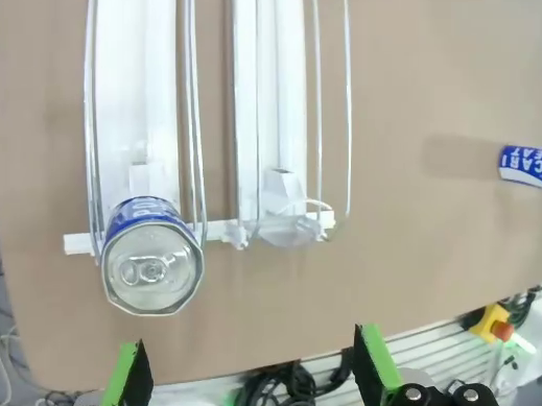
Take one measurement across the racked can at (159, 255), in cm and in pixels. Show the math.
Actual span ≈ 5.0 cm
Opposite edges: (102, 255), (203, 255)
Span in pixels = 203 - 102 = 101 px
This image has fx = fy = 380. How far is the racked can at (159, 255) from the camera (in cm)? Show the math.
Distance = focal length · actual span / span in pixels = 380 · 5.0 / 101 = 18.8 cm
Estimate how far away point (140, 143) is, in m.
0.291
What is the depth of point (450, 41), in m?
0.354
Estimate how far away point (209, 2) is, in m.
0.278
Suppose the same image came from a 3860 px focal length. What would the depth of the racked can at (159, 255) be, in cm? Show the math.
Distance = focal length · actual span / span in pixels = 3860 · 5.0 / 101 = 191.1 cm
